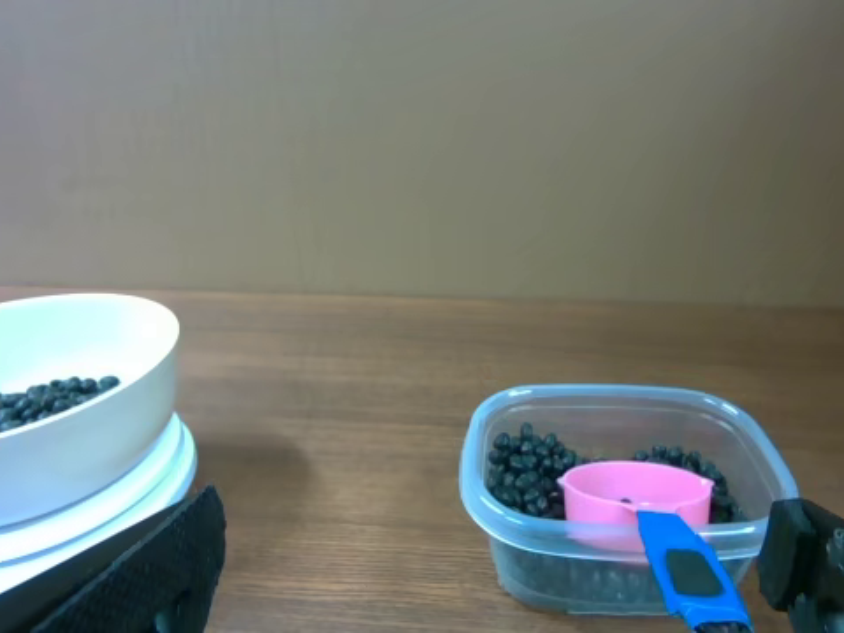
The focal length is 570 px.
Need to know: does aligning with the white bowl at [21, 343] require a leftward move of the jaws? yes
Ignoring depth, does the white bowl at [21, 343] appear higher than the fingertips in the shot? yes
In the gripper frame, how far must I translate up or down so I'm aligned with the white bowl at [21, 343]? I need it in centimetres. 9.4 centimetres down
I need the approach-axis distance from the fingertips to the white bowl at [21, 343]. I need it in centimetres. about 24.5 centimetres
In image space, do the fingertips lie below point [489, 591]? no
